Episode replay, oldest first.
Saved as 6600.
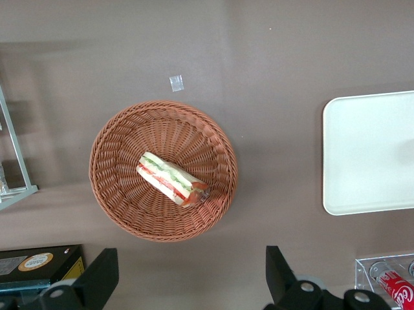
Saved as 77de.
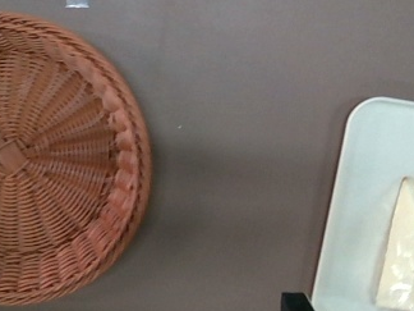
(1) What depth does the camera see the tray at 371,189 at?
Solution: Its depth is about 21.8 inches.
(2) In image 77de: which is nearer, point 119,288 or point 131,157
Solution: It's point 131,157.
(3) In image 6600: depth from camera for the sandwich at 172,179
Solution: The depth is 18.1 inches.
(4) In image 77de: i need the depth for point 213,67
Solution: It's roughly 20.6 inches from the lens.
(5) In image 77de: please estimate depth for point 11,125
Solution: Roughly 20.1 inches from the viewpoint.
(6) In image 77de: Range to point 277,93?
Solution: The depth is 20.9 inches.
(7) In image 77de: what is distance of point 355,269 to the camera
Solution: Estimated at 22.5 inches.
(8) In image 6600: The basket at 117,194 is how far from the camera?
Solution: I'd estimate 21.3 inches.
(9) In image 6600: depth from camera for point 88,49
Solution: Approximately 19.9 inches.
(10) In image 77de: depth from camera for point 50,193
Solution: The depth is 20.7 inches.
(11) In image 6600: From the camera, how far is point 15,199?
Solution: It's about 20.5 inches away.
